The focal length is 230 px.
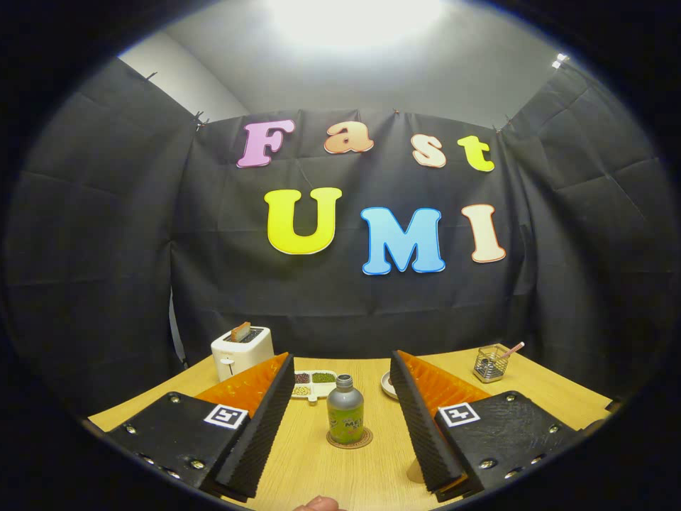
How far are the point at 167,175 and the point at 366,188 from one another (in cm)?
89.3

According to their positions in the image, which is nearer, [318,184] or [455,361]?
[455,361]

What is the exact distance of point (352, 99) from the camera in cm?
125.1

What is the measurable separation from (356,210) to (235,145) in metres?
0.68

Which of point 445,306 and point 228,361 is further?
point 445,306

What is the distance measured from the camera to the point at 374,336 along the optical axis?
824 millimetres

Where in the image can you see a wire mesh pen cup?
[492,362]

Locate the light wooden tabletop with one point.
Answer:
(308, 468)

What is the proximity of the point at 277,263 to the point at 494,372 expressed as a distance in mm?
845

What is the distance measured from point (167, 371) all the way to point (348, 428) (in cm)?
88.2

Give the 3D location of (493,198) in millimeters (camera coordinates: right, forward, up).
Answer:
(709, 887, 315)

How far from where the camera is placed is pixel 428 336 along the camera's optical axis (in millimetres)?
826

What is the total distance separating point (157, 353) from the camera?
647 mm

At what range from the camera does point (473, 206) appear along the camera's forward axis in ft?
2.88

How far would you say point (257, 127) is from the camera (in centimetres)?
90.7

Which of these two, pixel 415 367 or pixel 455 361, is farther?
pixel 455 361

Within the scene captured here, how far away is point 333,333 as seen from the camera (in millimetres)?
825

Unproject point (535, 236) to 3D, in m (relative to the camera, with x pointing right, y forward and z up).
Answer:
(0.905, 0.801, 0.114)

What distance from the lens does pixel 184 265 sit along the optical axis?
83.3cm

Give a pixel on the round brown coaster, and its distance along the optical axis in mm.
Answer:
(367, 438), 309 mm
